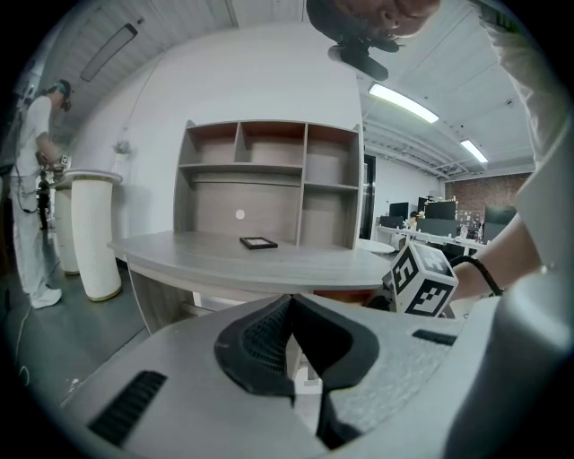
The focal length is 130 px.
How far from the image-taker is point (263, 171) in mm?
622

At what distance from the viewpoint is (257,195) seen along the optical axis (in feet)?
2.215

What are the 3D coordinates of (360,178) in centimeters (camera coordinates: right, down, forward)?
(32.5, -22.5, 55.1)

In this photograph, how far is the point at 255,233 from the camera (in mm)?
698

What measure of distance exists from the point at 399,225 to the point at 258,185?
3150 millimetres

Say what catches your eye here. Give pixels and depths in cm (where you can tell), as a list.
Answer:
- white pillar (93, 232)
- person (28, 199)
- desktop (233, 264): 32.6 cm

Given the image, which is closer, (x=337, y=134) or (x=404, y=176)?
(x=337, y=134)

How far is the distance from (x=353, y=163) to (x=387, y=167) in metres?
3.858

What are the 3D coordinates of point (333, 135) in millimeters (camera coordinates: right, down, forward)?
(226, -467, 585)

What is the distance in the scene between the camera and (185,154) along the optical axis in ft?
1.813

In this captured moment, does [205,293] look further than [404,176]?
No

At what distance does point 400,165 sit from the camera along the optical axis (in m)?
3.147

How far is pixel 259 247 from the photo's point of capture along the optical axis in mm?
485

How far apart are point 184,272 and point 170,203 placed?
0.695 metres

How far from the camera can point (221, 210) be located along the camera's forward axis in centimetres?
68.1

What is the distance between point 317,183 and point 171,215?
33.89 inches

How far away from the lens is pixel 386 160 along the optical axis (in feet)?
10.306

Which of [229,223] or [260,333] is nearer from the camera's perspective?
[260,333]
